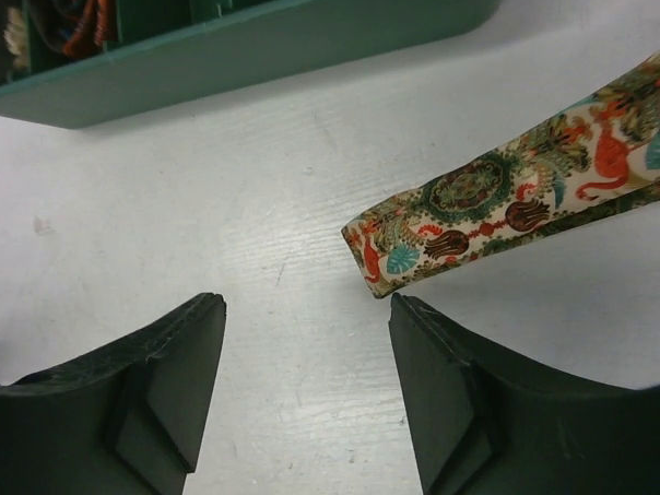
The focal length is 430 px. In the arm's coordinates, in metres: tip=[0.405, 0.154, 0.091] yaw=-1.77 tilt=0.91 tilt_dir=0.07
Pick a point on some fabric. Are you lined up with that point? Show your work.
Fabric: pixel (584, 167)
Spot straight below the gripper: (354, 265)
Error right in the picture: about 0.094 m
Error up in the picture: about 0.043 m
Picture right, in the arm's axes = (cos(yaw), sin(yaw)) = (cos(-1.77), sin(-1.77)) = (-0.198, -0.980)
Picture up, in the arm's axes = (-sin(yaw), cos(yaw)) = (0.980, -0.198)
Move = error right * picture right + error up * picture up = 0.094 * (-0.198, -0.980) + 0.043 * (0.980, -0.198) = (0.024, -0.101) m
Target = tip + move = (0.405, 0.154) + (0.024, -0.101) = (0.429, 0.053) m
Distance to move = sqrt(0.024^2 + (-0.101)^2) = 0.104 m
Lined up (within 0.02 m)? 0.104 >= 0.02, so no
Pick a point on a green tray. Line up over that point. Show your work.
Green tray: pixel (202, 33)
Spot straight below the gripper: (354, 265)
Error right in the picture: about -0.046 m
Error up in the picture: about 0.099 m
Picture right, in the arm's axes = (cos(yaw), sin(yaw)) = (cos(-1.77), sin(-1.77)) = (-0.198, -0.980)
Picture up, in the arm's axes = (-sin(yaw), cos(yaw)) = (0.980, -0.198)
Move = error right * picture right + error up * picture up = -0.046 * (-0.198, -0.980) + 0.099 * (0.980, -0.198) = (0.106, 0.025) m
Target = tip + move = (0.405, 0.154) + (0.106, 0.025) = (0.511, 0.179) m
Distance to move = sqrt(0.106^2 + 0.025^2) = 0.109 m
Already lined up (within 0.02 m)? 0.109 >= 0.02, so no
